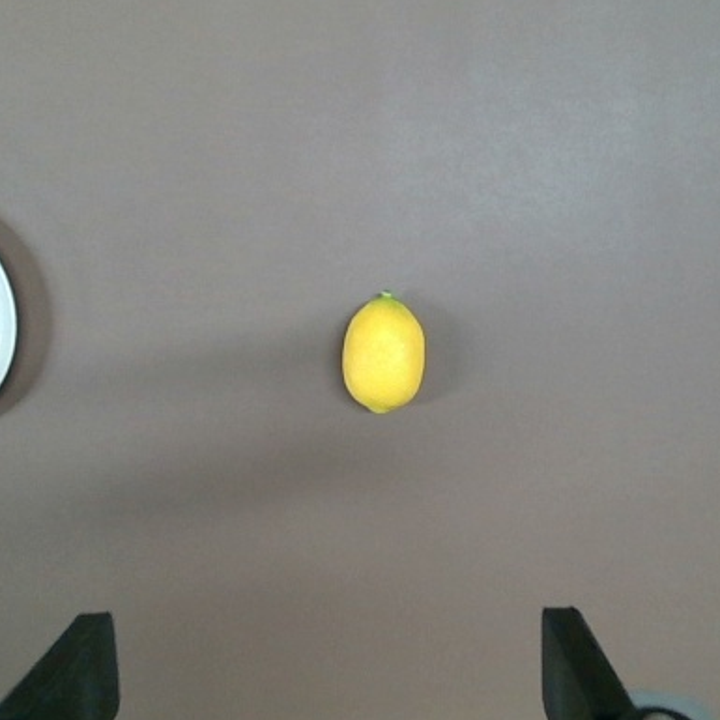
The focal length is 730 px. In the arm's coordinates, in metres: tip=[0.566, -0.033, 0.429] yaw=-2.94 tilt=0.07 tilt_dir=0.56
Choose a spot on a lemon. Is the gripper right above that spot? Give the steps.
Lemon: at (384, 335)
Spot straight below the gripper: (392, 366)
Error right in the picture: about -0.006 m
Error up in the picture: about 0.023 m
Picture right, in the arm's axes = (cos(yaw), sin(yaw)) = (cos(-2.94), sin(-2.94)) = (-0.980, -0.200)
Picture up, in the arm's axes = (-sin(yaw), cos(yaw)) = (0.200, -0.980)
Move = error right * picture right + error up * picture up = -0.006 * (-0.980, -0.200) + 0.023 * (0.200, -0.980) = (0.010, -0.021) m
Goal = tip + move = (0.566, -0.033) + (0.010, -0.021) = (0.576, -0.054) m
Distance to move = sqrt(0.010^2 + (-0.021)^2) = 0.023 m
Lined up (within 0.02 m)? 0.023 >= 0.02, so no
